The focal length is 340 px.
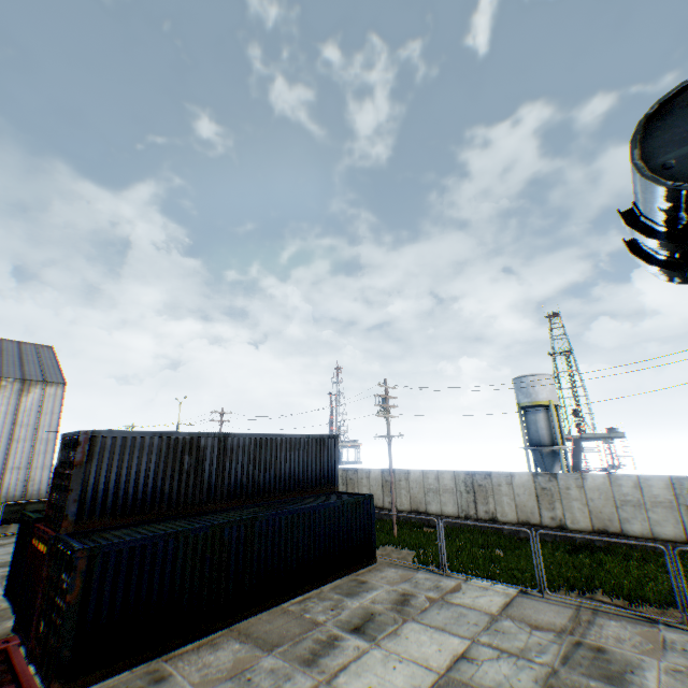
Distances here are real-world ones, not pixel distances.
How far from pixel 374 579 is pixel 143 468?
1016 centimetres

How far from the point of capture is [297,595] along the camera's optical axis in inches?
506

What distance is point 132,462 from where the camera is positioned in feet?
39.2

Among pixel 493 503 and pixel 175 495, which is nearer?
pixel 175 495

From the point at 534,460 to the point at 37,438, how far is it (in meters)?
46.6

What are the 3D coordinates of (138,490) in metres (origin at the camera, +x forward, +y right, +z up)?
(11.88, -7.11, -5.07)

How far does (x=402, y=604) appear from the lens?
1195 cm

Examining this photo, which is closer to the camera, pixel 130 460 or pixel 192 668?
pixel 192 668

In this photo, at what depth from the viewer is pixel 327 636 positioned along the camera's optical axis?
10.0 meters

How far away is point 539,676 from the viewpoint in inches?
319

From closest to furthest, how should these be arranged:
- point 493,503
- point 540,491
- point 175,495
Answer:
point 175,495 < point 540,491 < point 493,503

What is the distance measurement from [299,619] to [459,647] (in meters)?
4.93

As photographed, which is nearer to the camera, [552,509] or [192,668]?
[192,668]

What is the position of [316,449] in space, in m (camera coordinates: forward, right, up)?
(18.47, -1.47, -5.68)

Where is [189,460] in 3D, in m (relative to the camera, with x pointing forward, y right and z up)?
(13.41, -6.01, -4.55)

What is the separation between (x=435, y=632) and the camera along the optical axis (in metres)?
10.1

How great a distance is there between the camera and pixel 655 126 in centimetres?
230

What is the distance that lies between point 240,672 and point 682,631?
12.3 metres

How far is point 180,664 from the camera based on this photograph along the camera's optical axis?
885 cm

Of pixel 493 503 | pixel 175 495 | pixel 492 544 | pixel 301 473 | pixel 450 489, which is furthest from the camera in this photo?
pixel 450 489

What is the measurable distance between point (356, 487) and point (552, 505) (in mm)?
14393

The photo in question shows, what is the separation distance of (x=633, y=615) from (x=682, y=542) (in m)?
8.45

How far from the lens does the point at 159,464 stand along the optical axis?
41.2ft
